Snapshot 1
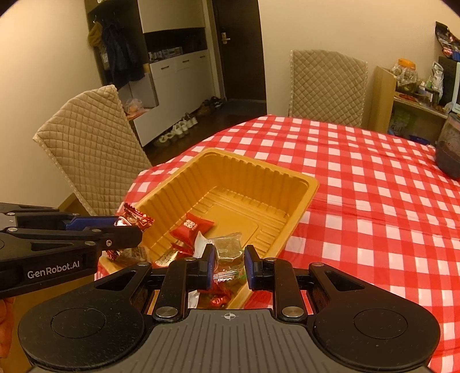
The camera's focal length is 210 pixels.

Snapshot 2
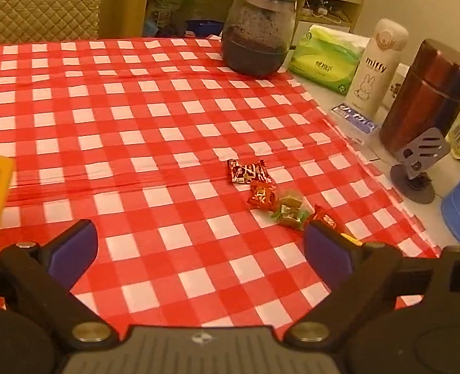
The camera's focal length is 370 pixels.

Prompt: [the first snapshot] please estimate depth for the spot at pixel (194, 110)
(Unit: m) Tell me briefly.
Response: Around 2.70 m.

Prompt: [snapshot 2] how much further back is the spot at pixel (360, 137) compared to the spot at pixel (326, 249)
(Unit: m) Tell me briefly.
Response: Around 0.46 m deeper.

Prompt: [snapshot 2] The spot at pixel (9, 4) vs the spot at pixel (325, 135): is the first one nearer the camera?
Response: no

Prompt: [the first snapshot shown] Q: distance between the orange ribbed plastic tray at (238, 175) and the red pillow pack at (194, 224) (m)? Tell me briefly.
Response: Just about 0.12 m.

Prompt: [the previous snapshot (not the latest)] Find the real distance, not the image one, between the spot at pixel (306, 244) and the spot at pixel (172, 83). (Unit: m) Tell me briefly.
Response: It comes to 2.48 m.

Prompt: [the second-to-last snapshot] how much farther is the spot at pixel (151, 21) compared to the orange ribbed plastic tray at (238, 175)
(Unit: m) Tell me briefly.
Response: It's 1.19 m deeper.

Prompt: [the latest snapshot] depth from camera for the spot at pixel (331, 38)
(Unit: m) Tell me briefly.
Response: Around 0.69 m.

